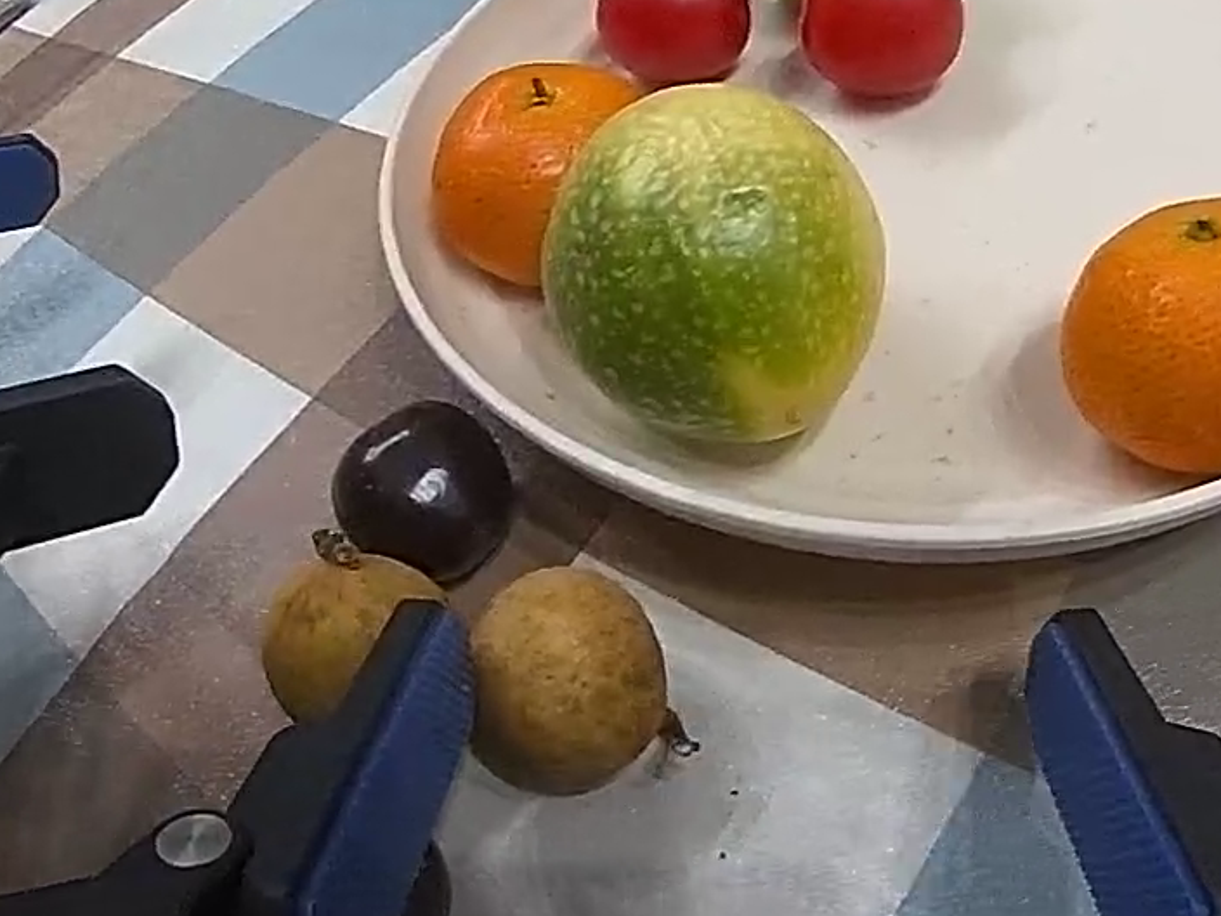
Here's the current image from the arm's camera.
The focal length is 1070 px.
| nearer the camera, the green fruit located at [713, 238] or the plate located at [1155, 49] | green fruit |
| required jaw opening for the green fruit located at [713, 238] (mm) | 49 |
| Euclidean the green fruit located at [713, 238]–the plate located at [1155, 49] (mm) | 145 |
